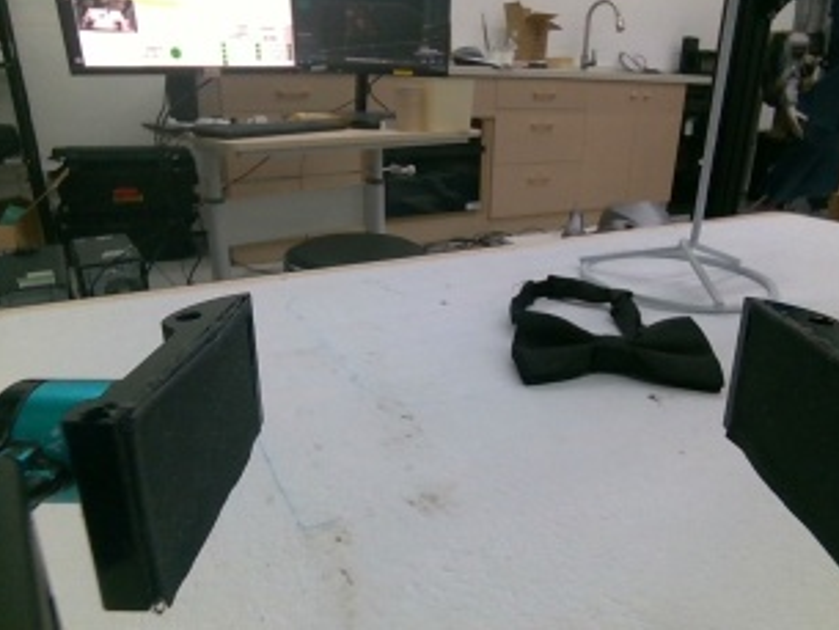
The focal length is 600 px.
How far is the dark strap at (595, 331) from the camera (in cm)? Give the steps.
Physical size ≈ 9.5 cm
Edges: (515, 329), (701, 335)
Apparent size = √((701 - 515)² + (335 - 329)²) = 186 px
Depth = focal length · physical size / apparent size = 600 · 9.5 / 186 = 30.6 cm
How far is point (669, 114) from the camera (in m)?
3.267
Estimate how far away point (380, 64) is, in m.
1.916
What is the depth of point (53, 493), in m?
0.068
